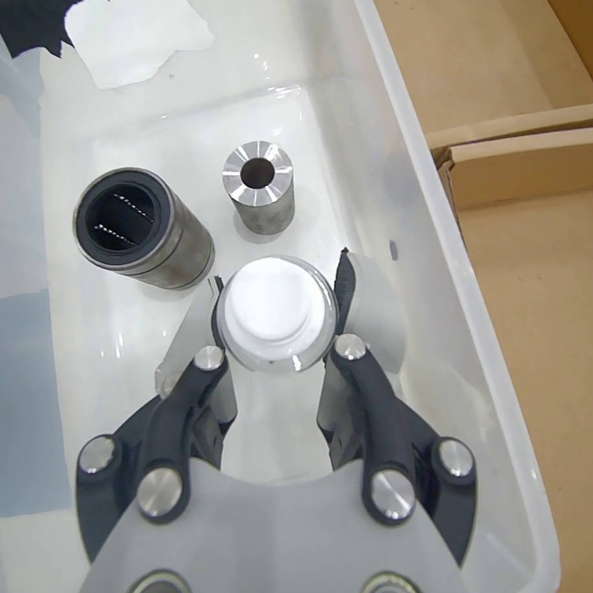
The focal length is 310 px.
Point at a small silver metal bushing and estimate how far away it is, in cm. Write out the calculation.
Location: (256, 170)
Edges: (225, 189), (293, 186)
Apparent size = √((293 − 225)² + (189 − 186)²) = 68 px
Actual size ≈ 3.6 cm
Distance = focal length × actual size ÷ apparent size = 310 × 3.6 ÷ 68 = 16.4 cm
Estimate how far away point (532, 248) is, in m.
0.20
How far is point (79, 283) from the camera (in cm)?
21.4
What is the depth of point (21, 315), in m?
0.15
